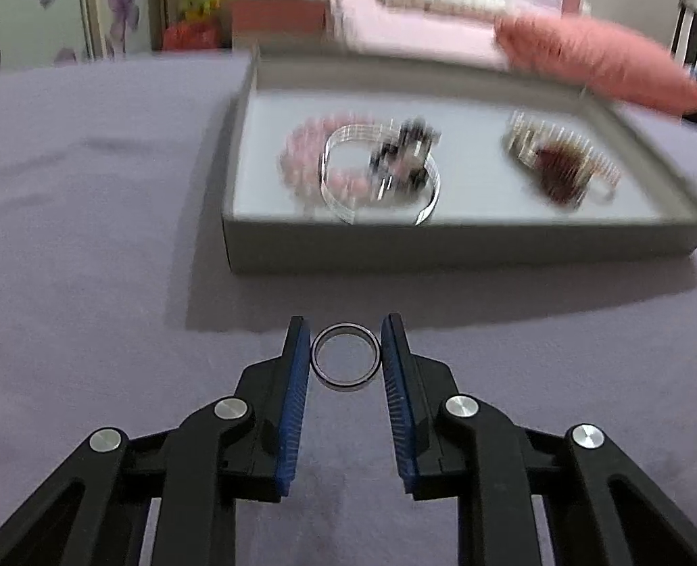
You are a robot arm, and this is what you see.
**please estimate depth for the purple cloth at pixel [9, 258]
(Unit: cm) No need to be exact. Just the number.**
17

**If I'm looking through this camera, how far away is the salmon pillow at pixel [591, 65]? (Unit: cm) No need to be exact. Just the number.**
96

**How far is the shallow grey tray at pixel [449, 248] from the surface at [584, 21]? (Unit: cm) No need to be exact. Just the number.**
147

**Could you work out the distance between the purple cloth at pixel [9, 258] and the salmon pillow at pixel [591, 65]? (Unit: cm) No need to be exact. Just the number.**
136

**How far into the scene is the shallow grey tray at pixel [449, 248], counting from the camera? (Unit: cm) No need to be exact. Just the number.**
19

**Going by depth from the camera, is the surface at [611, 449] the nearer one relative to the surface at [243, 122]? Answer yes or no.**
Yes

**The surface at [614, 78] is how far from the camera? (Unit: cm) No need to be exact. Just the number.**
98

